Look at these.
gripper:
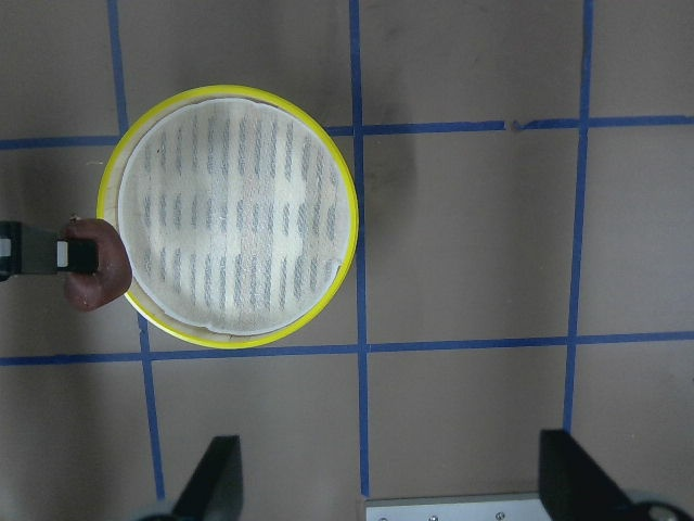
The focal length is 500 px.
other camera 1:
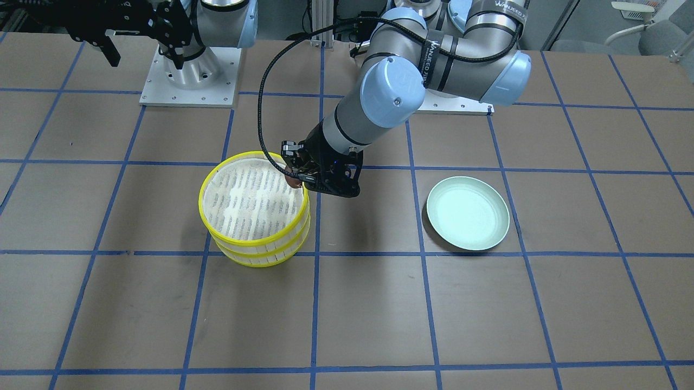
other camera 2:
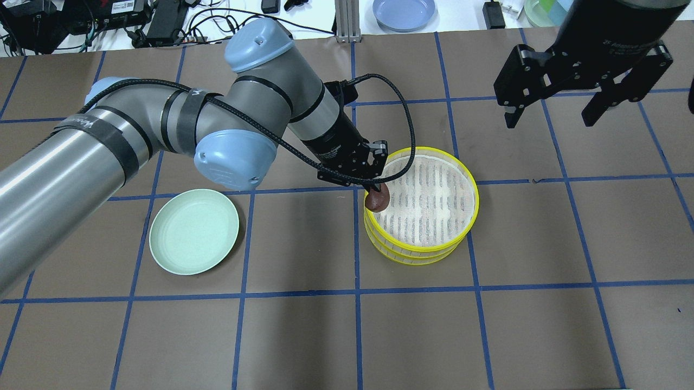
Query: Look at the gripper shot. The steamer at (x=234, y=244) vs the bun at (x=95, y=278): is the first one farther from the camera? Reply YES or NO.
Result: YES
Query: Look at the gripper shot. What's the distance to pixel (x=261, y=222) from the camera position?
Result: 45.4 cm
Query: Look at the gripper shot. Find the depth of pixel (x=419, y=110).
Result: 52.2 cm
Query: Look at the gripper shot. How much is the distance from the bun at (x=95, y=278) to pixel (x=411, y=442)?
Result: 39.9 cm
